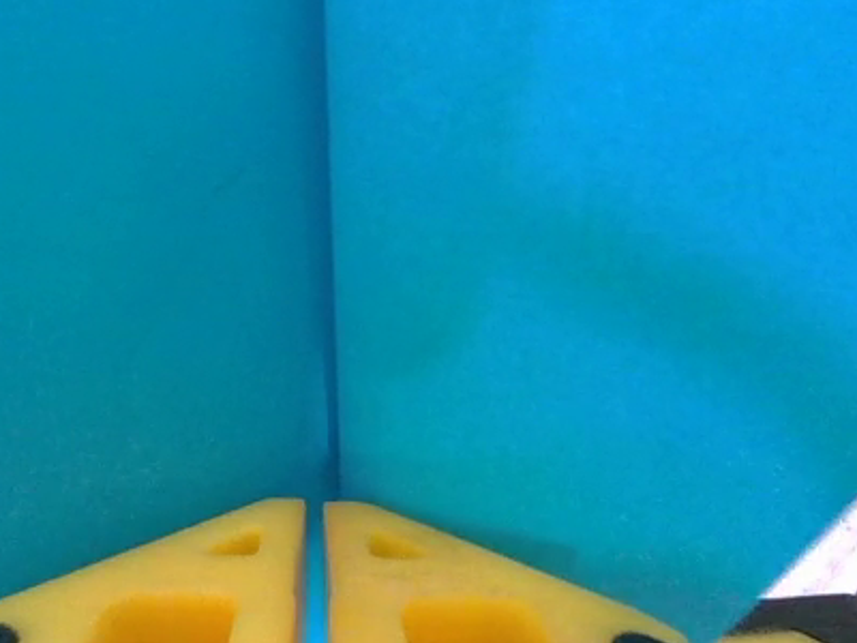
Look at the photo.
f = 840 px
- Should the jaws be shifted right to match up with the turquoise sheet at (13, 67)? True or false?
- false
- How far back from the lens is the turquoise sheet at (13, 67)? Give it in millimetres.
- I'd estimate 68 mm.
